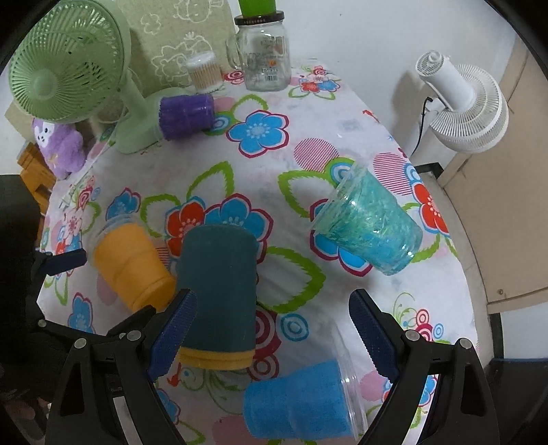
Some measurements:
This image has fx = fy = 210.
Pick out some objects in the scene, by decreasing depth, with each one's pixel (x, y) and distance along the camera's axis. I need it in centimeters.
1. cotton swab container: [203, 70], 27.1 cm
2. purple cup: [182, 116], 22.5 cm
3. orange plastic cup: [123, 253], 15.0 cm
4. dark teal cylinder: [218, 263], 14.6 cm
5. blue plastic cup: [363, 218], 13.7 cm

